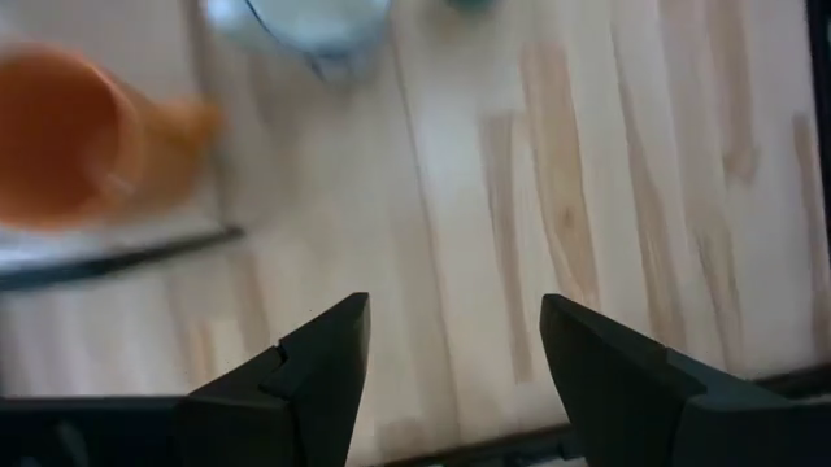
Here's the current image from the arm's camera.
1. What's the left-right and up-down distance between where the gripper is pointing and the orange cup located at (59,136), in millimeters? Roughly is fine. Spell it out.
Left: two hundred twenty-one millimetres / up: twenty-eight millimetres.
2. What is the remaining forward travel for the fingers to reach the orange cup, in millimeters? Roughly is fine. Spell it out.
One hundred fifty-one millimetres.
